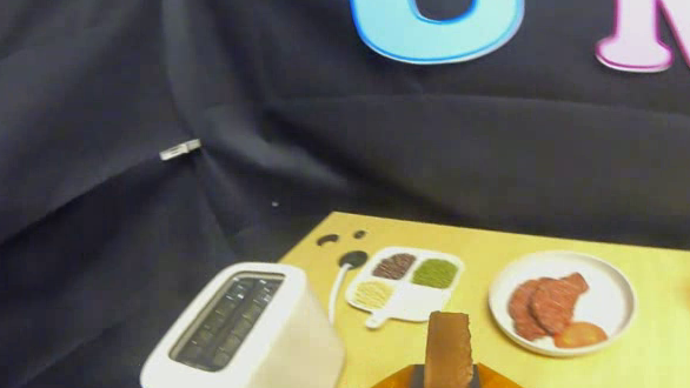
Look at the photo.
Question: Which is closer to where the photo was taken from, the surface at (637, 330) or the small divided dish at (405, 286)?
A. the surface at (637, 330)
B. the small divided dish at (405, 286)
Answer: A. the surface at (637, 330)

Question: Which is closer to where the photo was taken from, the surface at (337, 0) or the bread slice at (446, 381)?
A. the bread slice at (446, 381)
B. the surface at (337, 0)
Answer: A. the bread slice at (446, 381)

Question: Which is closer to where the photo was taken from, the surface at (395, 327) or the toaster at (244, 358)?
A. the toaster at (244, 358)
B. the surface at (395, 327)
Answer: A. the toaster at (244, 358)

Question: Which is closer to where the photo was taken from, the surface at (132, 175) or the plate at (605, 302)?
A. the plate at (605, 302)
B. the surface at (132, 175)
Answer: A. the plate at (605, 302)

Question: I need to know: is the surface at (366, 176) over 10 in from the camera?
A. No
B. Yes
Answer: B. Yes

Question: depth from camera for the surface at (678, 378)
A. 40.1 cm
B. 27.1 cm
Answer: B. 27.1 cm

